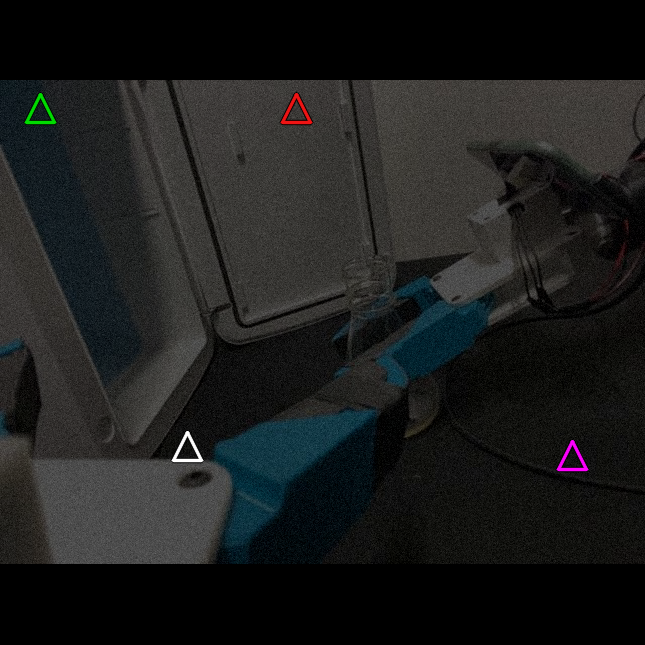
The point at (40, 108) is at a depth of 17.6 inches.
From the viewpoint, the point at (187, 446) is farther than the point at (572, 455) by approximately 3.9 inches.
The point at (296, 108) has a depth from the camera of 20.8 inches.
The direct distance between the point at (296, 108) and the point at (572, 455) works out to 17.7 inches.
